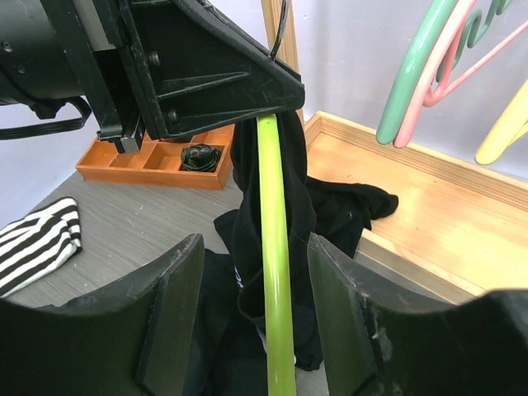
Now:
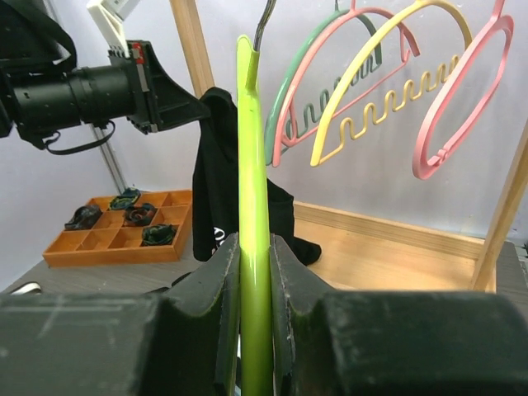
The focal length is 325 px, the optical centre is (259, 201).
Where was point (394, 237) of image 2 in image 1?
[499, 195]
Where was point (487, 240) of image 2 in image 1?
out of view
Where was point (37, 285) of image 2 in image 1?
[73, 201]
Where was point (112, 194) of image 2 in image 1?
hidden
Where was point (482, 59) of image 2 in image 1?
out of view
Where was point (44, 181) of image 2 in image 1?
hidden
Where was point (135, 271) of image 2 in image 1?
[174, 196]
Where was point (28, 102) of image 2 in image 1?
out of view
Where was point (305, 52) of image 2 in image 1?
out of view
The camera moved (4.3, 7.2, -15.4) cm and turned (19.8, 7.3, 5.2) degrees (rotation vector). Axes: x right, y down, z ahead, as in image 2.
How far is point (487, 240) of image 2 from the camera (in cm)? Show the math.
In image 1: out of view, so can't triangulate
Estimated depth: about 50.8 cm
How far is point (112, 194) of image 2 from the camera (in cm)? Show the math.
In image 1: hidden, so can't triangulate
Estimated depth: about 112.4 cm
